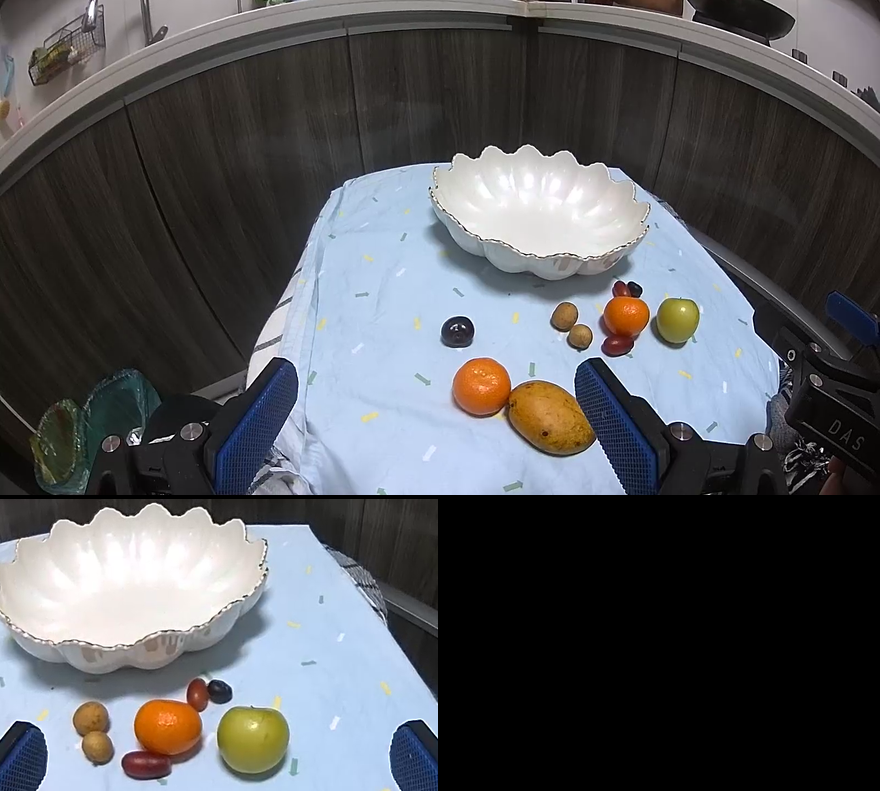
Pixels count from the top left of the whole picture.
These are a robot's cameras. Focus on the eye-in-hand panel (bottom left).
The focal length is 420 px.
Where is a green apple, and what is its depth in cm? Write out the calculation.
Position in the image: (253, 737)
Edges: (217, 742), (288, 742)
Apparent size = 288 - 217 = 71 px
True size ≈ 4.6 cm
Depth = focal length * true size / apparent size = 420 * 4.6 / 71 = 27.2 cm
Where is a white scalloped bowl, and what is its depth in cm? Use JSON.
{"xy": [129, 590], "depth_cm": 47.6}
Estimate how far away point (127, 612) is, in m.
0.436
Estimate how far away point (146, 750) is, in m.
0.288
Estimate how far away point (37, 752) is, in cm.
10.0
